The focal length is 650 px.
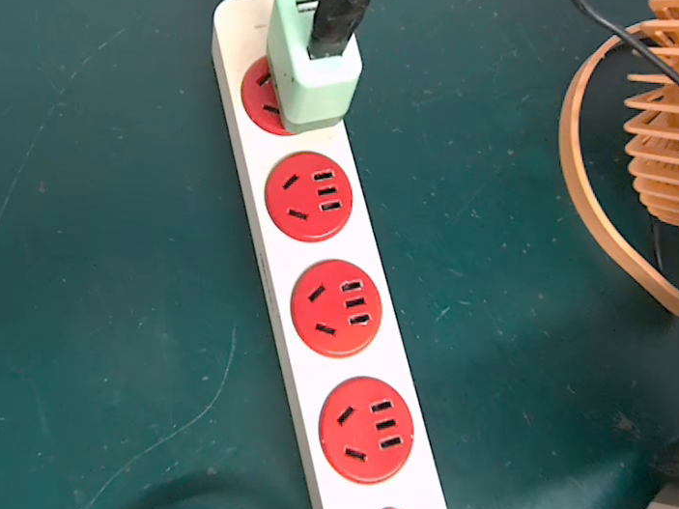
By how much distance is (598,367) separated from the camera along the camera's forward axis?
30.1 cm

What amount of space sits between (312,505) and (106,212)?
0.472ft

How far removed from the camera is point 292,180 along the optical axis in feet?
0.869

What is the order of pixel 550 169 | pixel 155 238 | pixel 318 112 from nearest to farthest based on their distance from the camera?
pixel 318 112 < pixel 155 238 < pixel 550 169

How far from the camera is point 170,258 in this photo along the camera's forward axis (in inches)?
10.90

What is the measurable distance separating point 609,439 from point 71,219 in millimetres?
250

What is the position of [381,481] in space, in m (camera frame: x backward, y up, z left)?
(-0.243, -0.078, -0.015)

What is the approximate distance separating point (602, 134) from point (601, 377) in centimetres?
11.2

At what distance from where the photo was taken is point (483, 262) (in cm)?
30.3

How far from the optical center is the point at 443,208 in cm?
30.6

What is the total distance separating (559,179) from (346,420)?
0.521 ft

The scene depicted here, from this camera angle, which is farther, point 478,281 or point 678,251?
point 678,251

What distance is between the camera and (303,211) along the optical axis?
0.859 feet

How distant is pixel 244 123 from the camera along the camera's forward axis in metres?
0.270

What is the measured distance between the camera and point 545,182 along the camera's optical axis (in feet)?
1.048

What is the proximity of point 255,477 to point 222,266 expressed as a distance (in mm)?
83

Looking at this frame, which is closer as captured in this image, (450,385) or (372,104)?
(450,385)

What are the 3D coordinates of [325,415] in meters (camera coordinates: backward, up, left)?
(-0.243, -0.056, 0.006)

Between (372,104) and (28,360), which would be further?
(372,104)

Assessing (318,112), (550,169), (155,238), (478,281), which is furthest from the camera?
(550,169)

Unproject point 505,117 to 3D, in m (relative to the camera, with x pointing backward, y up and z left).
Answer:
(-0.324, 0.064, -0.080)

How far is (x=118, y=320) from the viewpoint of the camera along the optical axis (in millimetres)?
267

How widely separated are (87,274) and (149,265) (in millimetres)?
26
